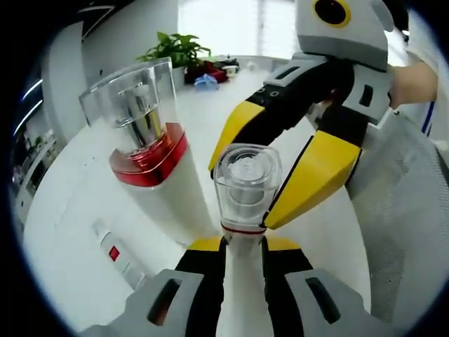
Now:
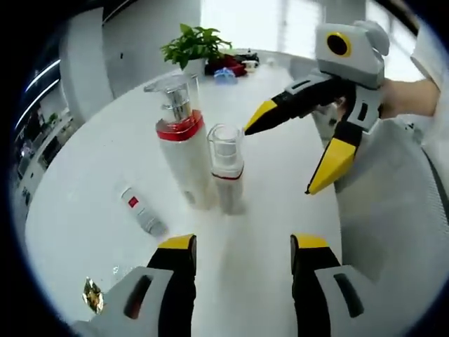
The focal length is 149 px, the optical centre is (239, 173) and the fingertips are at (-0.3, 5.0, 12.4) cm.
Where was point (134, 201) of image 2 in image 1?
[115, 252]
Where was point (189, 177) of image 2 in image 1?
[178, 229]
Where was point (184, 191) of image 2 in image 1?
[175, 240]
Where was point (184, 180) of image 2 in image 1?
[172, 230]
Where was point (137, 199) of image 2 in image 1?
[118, 249]
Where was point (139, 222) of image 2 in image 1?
[126, 281]
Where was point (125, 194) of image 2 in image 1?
[105, 241]
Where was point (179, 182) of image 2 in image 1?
[165, 231]
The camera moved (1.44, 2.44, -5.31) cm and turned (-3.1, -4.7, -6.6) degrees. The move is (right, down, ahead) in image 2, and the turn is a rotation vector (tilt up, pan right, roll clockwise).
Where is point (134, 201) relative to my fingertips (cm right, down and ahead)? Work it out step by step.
Same point in image 1: (115, 252)
Lens distortion: too large to triangulate
Depth by eye ≈ 17.1 cm
Right of the camera ≈ -15.0 cm
Down from the camera ≈ 4.0 cm
Offset = (right, down, depth) - fingertips = (-15.0, 4.0, 17.1) - (-0.3, 5.0, 12.4) = (-14.7, -1.0, 4.7) cm
Would the fingertips close on that exact spot? no
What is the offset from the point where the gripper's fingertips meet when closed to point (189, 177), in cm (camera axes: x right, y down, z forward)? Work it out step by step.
Same point in image 1: (178, 229)
Lens distortion: too large to triangulate
Depth by eye ≈ 14.9 cm
Right of the camera ≈ -5.2 cm
Down from the camera ≈ 0.4 cm
Offset = (right, down, depth) - fingertips = (-5.2, 0.4, 14.9) - (-0.3, 5.0, 12.4) = (-4.9, -4.6, 2.5) cm
Would the fingertips close on that exact spot? no
